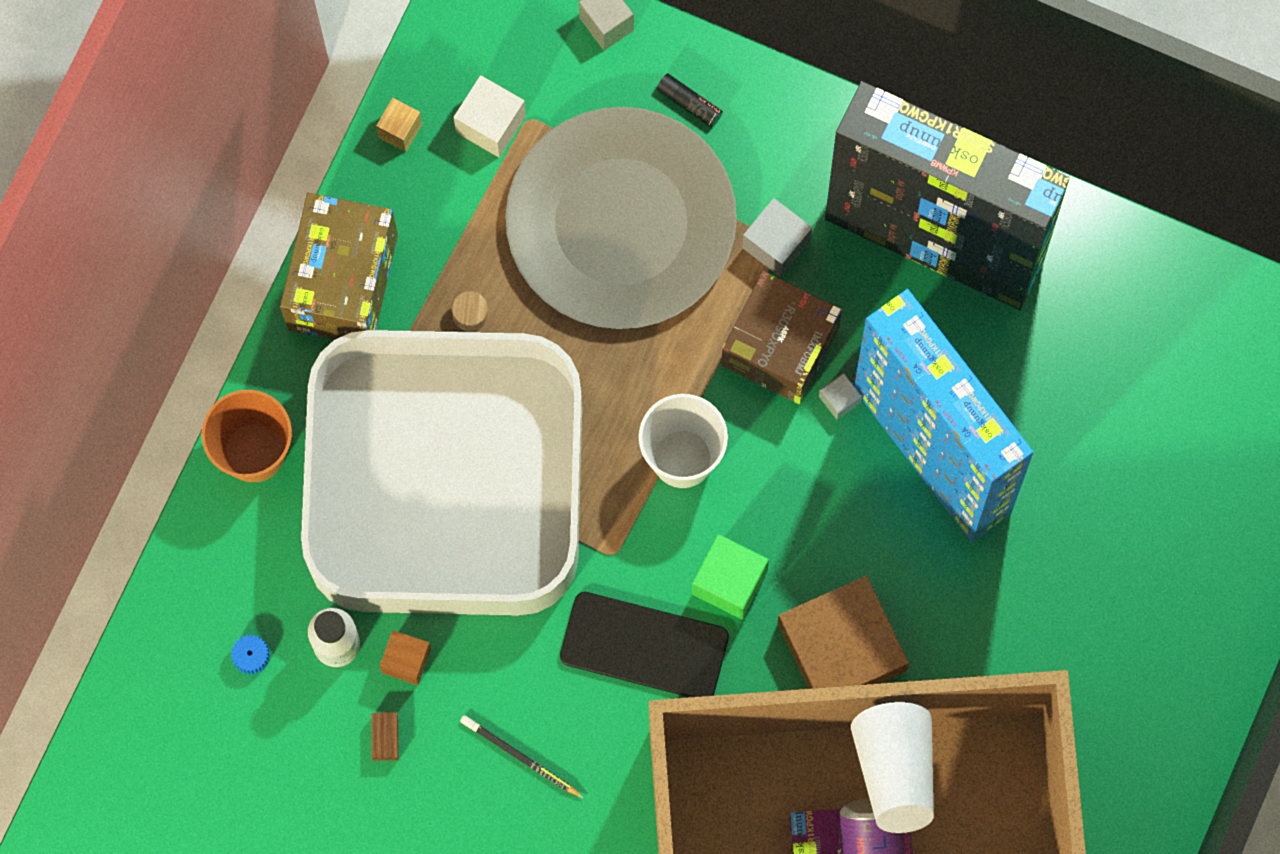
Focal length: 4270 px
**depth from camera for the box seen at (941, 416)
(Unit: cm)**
Around 402 centimeters

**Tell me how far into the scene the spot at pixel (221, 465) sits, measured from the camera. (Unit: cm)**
Around 423 centimeters

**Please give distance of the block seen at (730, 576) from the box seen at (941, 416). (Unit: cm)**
Around 31 centimeters

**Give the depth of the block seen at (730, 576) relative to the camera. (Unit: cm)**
Around 421 centimeters

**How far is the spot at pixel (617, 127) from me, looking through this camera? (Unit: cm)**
Around 436 centimeters

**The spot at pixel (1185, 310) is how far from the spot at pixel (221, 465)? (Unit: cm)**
Around 98 centimeters

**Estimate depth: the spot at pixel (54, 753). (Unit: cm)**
Around 423 centimeters

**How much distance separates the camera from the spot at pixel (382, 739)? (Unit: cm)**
Around 421 centimeters

